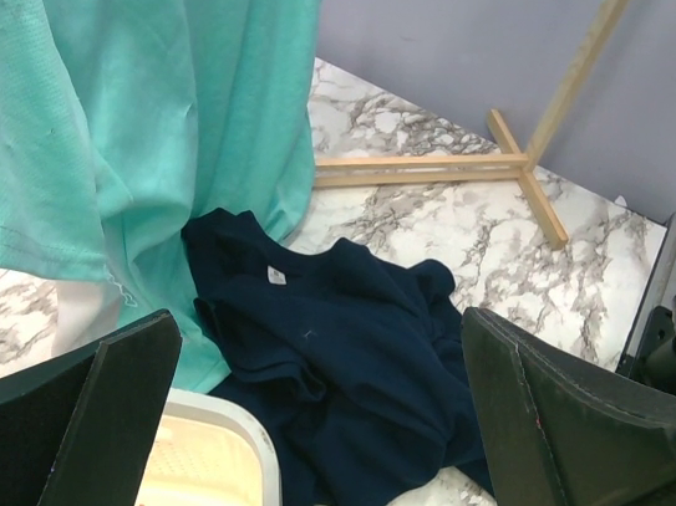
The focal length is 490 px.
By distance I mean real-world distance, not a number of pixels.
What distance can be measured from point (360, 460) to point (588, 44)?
0.510 meters

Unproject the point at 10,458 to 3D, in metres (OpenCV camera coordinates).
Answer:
(-0.050, 0.031, 0.073)

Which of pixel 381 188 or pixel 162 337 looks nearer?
pixel 162 337

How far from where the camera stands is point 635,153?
696mm

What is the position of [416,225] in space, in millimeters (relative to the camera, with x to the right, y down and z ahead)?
(104, -36, 647)

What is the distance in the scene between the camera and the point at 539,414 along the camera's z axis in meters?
0.093

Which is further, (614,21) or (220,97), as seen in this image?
(614,21)

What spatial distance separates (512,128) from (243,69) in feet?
1.577

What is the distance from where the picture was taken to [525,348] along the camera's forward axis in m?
0.105

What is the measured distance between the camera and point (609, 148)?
71.4 cm

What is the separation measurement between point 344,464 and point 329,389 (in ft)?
0.211

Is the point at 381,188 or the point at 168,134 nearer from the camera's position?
the point at 168,134

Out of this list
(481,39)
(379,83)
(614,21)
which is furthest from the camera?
(379,83)

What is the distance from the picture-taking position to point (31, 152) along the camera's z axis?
19.6 centimetres

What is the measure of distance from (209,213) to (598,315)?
0.471 metres

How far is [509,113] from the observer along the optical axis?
0.775m

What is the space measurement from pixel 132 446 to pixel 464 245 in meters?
0.564

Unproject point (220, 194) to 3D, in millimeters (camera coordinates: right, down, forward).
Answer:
(-128, -64, 534)

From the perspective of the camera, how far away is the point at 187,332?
434 mm

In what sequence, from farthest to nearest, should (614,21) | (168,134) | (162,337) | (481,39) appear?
(481,39) > (614,21) > (168,134) > (162,337)

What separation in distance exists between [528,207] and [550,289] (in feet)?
0.455

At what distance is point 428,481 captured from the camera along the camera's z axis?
42.4 cm

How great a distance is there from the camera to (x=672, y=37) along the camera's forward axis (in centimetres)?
58.6
